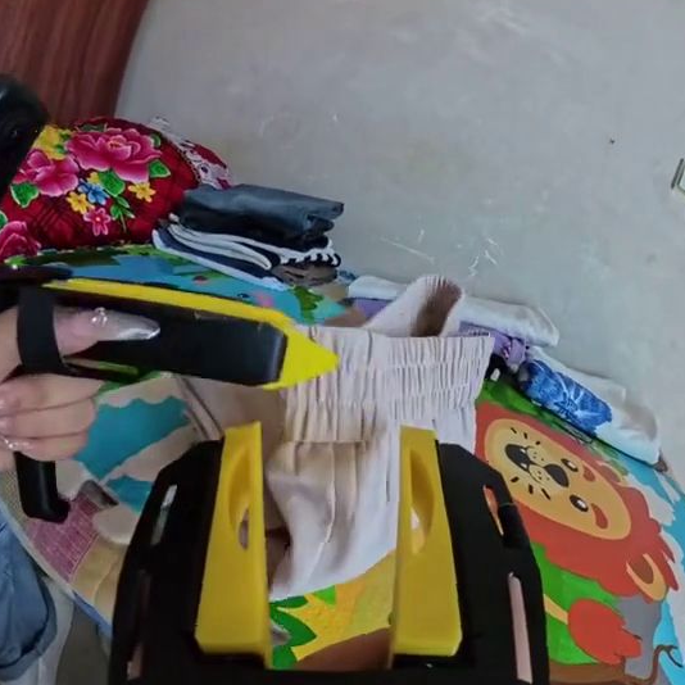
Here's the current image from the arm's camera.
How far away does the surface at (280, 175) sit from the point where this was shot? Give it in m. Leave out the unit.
1.45

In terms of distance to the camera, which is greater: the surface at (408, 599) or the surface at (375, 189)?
surface at (375, 189)

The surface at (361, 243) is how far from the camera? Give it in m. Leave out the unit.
1.40

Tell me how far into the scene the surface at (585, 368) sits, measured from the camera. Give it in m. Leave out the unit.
1.20

